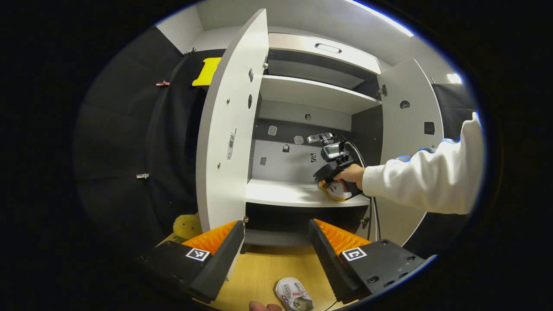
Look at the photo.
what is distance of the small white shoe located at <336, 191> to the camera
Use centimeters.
It's about 41.6 cm away.
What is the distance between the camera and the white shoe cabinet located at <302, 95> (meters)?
About 0.507 m.
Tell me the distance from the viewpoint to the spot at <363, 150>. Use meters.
Around 0.525 m.
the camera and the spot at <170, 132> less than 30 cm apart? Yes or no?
no
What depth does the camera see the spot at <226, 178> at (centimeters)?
21.2 cm.
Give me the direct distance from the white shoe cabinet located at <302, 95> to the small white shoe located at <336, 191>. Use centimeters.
Straight line: 43.5 cm.
